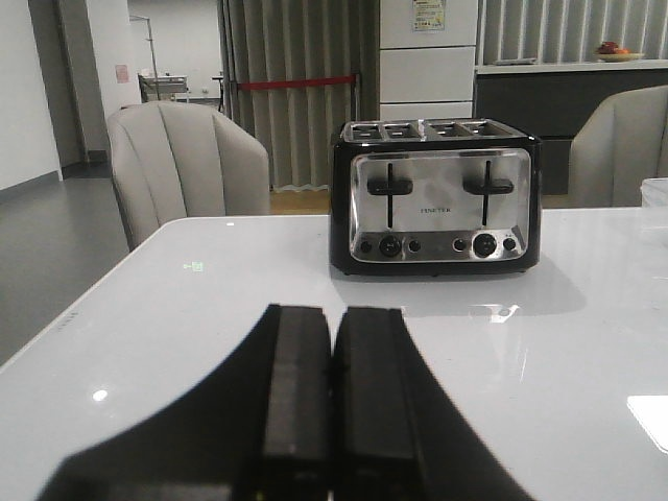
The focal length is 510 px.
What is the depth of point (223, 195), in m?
1.67
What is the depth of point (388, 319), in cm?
10.8
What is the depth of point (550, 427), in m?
0.38
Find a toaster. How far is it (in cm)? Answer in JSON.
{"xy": [436, 197], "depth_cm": 61.6}
